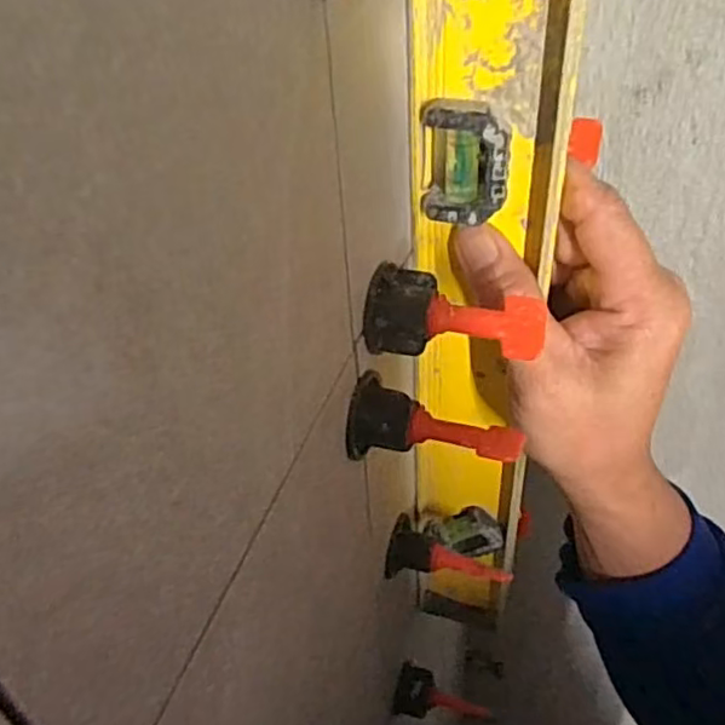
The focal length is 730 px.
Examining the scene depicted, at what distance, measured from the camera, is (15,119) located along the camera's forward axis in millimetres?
92

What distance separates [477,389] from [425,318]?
96 mm

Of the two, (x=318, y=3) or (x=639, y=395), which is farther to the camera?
(x=639, y=395)

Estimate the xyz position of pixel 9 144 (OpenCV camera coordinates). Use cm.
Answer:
(-4.4, -2.7, 9.2)

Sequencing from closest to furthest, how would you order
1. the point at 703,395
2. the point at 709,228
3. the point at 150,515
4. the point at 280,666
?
the point at 150,515
the point at 280,666
the point at 709,228
the point at 703,395

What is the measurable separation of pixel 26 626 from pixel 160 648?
0.150 ft

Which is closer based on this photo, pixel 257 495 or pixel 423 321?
pixel 257 495

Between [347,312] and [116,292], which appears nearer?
[116,292]

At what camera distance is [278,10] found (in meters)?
0.155

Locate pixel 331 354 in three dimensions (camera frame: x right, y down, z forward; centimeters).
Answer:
(-1.0, -0.2, 22.4)

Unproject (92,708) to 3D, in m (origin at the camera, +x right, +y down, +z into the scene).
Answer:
(-0.048, 0.061, 0.128)

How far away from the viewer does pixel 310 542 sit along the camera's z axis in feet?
0.760

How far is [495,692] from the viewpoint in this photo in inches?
45.16

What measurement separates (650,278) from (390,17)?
0.127 metres

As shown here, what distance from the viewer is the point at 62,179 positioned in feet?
0.335

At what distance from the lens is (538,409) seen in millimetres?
278

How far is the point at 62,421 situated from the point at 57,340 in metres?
0.012

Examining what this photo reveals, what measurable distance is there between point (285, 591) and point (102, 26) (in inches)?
6.34

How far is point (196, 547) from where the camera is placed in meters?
0.157

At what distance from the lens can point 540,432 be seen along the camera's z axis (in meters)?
0.285

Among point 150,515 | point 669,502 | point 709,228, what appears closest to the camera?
point 150,515

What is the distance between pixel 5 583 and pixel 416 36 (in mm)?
211

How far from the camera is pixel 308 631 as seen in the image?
24.8cm
